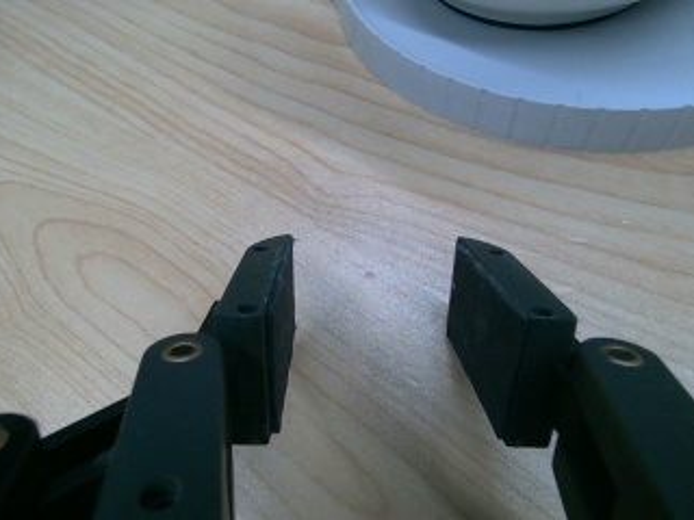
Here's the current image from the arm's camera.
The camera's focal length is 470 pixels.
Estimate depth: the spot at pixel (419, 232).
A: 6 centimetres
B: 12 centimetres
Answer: B: 12 centimetres
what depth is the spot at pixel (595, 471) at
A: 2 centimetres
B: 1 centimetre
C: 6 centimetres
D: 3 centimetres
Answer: C: 6 centimetres
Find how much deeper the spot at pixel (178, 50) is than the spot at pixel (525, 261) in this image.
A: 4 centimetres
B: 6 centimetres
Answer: B: 6 centimetres
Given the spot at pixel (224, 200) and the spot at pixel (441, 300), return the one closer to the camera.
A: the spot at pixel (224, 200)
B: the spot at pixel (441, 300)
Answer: B: the spot at pixel (441, 300)
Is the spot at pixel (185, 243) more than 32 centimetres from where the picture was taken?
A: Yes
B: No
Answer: B: No
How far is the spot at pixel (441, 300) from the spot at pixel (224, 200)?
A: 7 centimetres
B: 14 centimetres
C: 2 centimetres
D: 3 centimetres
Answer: A: 7 centimetres
